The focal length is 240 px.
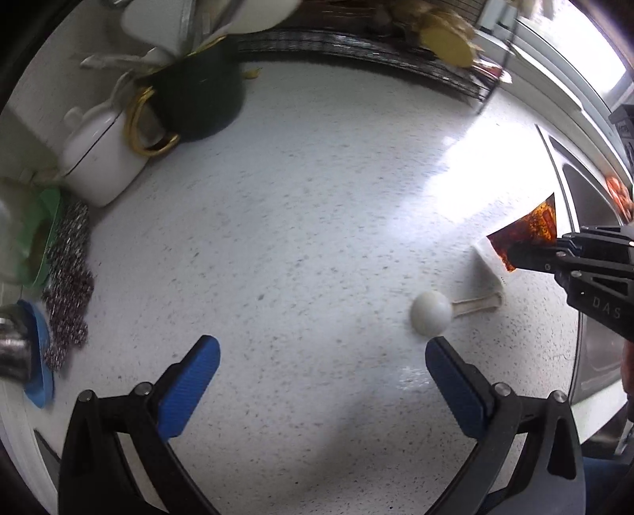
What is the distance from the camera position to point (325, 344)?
13.3 cm

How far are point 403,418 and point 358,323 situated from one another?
7.0 centimetres

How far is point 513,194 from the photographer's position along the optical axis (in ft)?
0.53

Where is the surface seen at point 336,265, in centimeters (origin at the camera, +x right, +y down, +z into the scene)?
(1.0, -0.1, 14.5)

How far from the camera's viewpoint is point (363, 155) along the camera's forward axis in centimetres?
16.4

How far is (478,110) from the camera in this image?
0.19 meters

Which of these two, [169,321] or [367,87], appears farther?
[367,87]

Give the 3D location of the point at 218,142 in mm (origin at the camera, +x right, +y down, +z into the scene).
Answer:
(-84, -102, 166)

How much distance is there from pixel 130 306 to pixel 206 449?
0.11 metres

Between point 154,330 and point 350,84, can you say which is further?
point 350,84

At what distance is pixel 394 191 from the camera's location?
15.6 cm

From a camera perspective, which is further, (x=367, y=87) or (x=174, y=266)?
(x=367, y=87)

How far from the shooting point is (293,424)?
0.395 ft

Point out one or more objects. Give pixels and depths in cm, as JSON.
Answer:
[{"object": "speckled counter", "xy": [297, 238], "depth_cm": 14.8}, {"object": "pale stick", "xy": [478, 306], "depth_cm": 13.8}, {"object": "white scrap", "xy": [489, 264], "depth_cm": 14.5}]

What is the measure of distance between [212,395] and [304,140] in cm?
19.1

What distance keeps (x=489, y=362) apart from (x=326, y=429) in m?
0.12

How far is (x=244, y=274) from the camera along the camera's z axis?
0.14 metres

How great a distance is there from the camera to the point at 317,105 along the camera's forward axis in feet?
0.58
